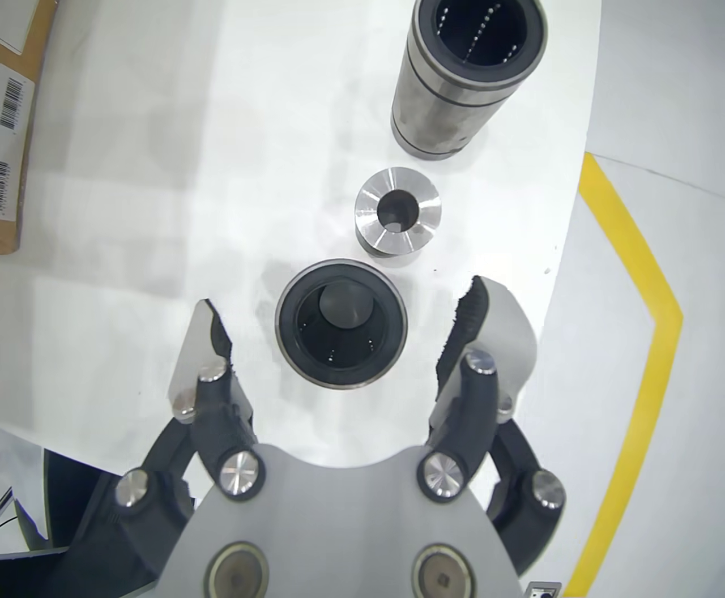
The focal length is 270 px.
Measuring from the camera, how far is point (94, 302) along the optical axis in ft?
0.581

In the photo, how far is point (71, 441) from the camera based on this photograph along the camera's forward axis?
185 mm

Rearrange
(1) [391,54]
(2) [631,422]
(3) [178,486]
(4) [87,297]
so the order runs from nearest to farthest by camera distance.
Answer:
(3) [178,486]
(1) [391,54]
(4) [87,297]
(2) [631,422]

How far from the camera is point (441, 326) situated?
0.169m

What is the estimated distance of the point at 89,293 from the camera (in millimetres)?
177

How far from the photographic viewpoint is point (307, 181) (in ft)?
0.543

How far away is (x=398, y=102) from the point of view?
0.136 meters

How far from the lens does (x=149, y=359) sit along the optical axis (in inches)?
7.03

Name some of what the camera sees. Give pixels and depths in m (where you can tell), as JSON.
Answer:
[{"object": "steel collar", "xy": [396, 210], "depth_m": 0.127}, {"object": "black-rimmed bearing", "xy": [340, 339]}, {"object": "table", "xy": [142, 225], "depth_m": 0.172}]

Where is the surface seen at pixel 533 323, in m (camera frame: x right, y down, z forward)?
(0.117, 0.023, 0.167)

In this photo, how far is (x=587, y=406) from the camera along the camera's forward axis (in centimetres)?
76.6

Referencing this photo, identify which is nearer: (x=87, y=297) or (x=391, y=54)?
(x=391, y=54)

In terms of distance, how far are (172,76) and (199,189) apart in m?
0.076

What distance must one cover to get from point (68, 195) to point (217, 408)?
20.8cm

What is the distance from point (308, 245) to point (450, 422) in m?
0.128

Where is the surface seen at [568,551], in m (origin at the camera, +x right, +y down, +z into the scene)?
(0.740, 0.897, 0.789)

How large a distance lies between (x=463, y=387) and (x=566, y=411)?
99.7cm

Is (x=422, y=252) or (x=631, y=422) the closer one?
(x=422, y=252)
